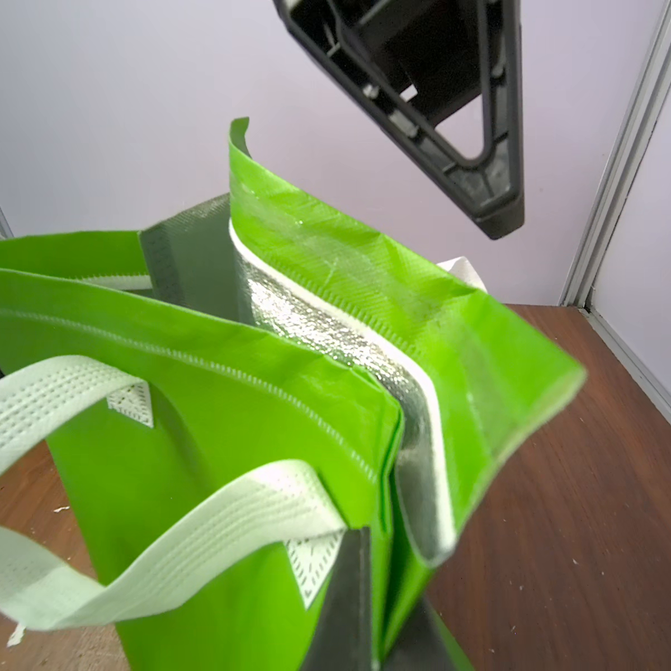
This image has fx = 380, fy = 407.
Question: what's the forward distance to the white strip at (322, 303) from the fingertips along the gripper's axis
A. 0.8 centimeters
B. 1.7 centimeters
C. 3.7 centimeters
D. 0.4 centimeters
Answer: C

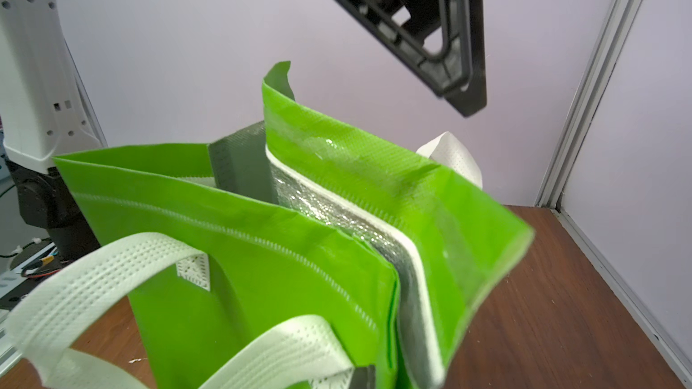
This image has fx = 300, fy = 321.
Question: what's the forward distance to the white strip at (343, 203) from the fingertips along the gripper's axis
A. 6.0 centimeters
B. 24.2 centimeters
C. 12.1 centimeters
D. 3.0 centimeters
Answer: D

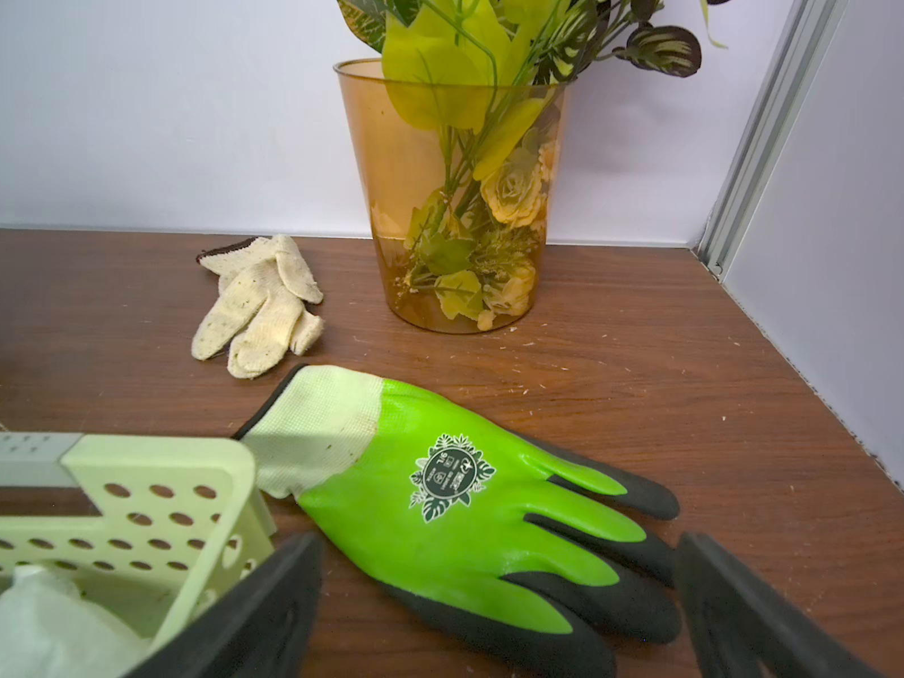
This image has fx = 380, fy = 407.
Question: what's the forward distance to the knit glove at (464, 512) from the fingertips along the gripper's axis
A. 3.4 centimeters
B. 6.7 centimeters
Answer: B

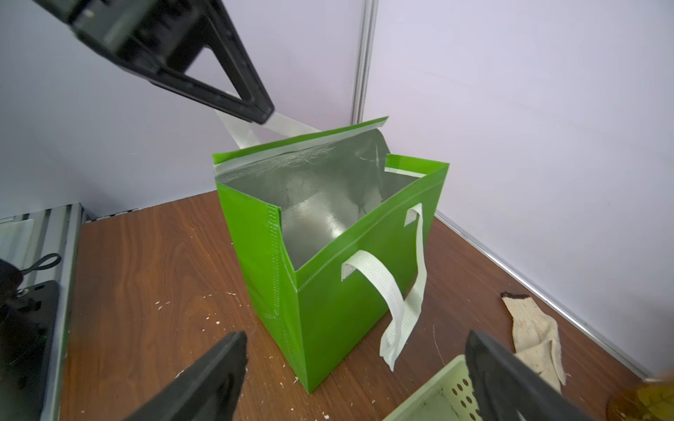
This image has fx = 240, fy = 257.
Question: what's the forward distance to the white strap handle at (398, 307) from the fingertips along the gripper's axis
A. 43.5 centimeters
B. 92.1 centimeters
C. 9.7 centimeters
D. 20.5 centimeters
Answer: C

